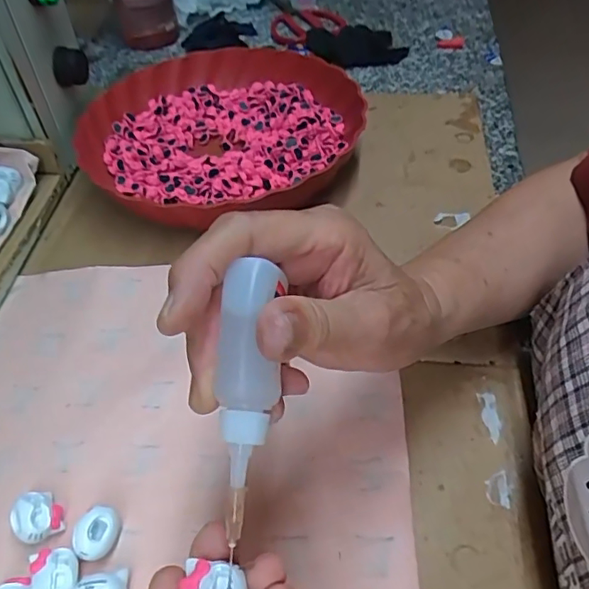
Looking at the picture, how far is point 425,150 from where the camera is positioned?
0.50 m

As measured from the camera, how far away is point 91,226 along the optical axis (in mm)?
457

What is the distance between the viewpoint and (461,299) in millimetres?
268

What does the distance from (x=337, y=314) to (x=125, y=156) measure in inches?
14.31

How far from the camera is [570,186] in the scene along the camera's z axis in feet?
1.14

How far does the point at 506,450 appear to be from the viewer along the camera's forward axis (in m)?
0.30

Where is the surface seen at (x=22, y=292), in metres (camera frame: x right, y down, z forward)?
(-0.204, -0.002, 0.404)

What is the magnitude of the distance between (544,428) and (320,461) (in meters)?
0.12

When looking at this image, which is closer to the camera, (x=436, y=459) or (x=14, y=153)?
(x=436, y=459)

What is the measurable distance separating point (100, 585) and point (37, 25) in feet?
1.32

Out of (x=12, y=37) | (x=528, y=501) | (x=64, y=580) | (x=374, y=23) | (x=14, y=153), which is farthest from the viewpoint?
(x=374, y=23)

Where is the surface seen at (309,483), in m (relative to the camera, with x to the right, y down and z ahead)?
(0.008, 0.104, 0.297)

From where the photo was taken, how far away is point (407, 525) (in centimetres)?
27.8

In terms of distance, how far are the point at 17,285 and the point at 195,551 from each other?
0.30m

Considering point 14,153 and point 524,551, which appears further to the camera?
point 14,153

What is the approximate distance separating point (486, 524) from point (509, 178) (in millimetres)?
314

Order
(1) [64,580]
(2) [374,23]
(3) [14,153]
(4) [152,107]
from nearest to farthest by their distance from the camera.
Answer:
(1) [64,580]
(3) [14,153]
(4) [152,107]
(2) [374,23]

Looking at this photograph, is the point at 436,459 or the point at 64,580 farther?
the point at 436,459

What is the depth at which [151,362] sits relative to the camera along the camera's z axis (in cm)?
35.1

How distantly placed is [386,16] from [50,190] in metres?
0.51

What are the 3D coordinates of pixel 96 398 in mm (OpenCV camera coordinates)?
(-126, 66, 341)

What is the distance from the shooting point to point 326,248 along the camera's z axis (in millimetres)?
197

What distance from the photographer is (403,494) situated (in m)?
0.29
